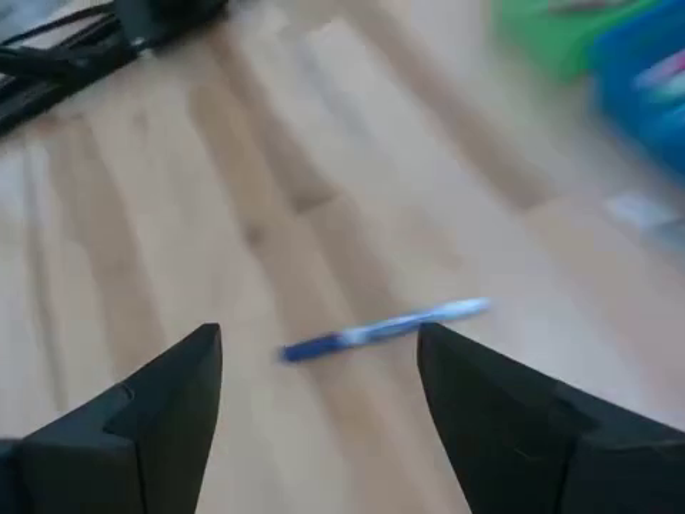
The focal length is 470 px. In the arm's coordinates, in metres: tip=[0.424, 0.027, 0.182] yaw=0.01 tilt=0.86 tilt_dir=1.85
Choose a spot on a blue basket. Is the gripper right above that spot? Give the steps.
Blue basket: pixel (671, 36)
Going straight down, the gripper lands at: (392, 430)
Error right in the image ≈ 0.209 m
Error up in the image ≈ 0.236 m
Image right, in the arm's axes = (cos(yaw), sin(yaw)) = (cos(0.01), sin(0.01)) = (1.000, 0.010)
Image up, in the arm's axes = (-sin(yaw), cos(yaw)) = (-0.010, 1.000)
Move = error right × image right + error up × image up = 0.209 × (1.000, 0.010) + 0.236 × (-0.010, 1.000) = (0.207, 0.238) m
Target = tip + move = (0.424, 0.027) + (0.207, 0.238) = (0.631, 0.265) m
Distance to move = √(0.207² + 0.238²) = 0.315 m
Lined up (within 0.02 m)? 0.315 ≥ 0.02, so no
